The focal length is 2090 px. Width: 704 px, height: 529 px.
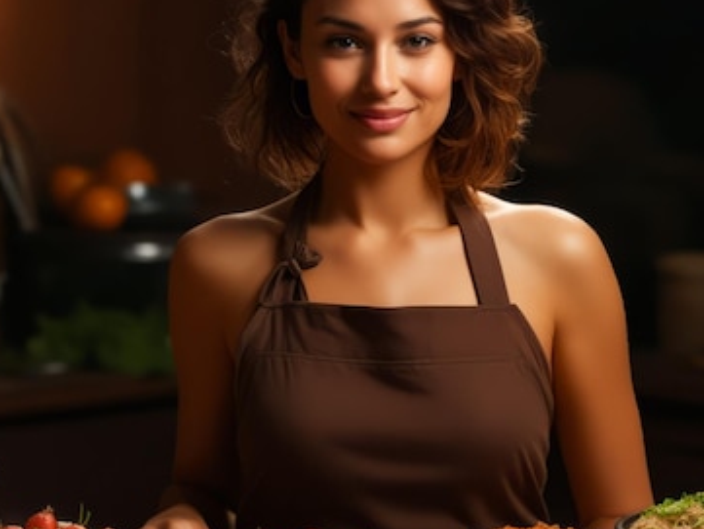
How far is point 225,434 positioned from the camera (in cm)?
284

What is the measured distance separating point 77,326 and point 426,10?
247 cm

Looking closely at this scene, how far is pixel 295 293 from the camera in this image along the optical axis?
8.89 feet

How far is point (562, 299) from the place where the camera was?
275 cm

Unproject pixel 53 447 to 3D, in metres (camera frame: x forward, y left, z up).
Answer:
(4.72, 0.67, -0.41)

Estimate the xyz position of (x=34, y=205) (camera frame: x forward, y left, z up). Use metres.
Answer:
(4.97, 0.75, 0.14)

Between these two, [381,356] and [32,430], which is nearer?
[381,356]

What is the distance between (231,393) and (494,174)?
0.46 m

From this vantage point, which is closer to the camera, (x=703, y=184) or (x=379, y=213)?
(x=379, y=213)

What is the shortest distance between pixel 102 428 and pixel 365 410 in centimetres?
231

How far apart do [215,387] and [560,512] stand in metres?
2.18

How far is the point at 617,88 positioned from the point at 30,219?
1418 mm

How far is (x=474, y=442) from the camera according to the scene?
263 cm

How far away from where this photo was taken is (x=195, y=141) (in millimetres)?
5336

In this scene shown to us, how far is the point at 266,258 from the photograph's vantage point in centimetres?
278

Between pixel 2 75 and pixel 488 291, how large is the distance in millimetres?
2537

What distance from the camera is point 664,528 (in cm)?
225

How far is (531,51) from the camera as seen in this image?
2.74 metres

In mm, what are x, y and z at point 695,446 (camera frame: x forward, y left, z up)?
(4662, -765, -404)

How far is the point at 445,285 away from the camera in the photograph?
270 centimetres

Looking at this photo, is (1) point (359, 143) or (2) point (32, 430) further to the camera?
(2) point (32, 430)
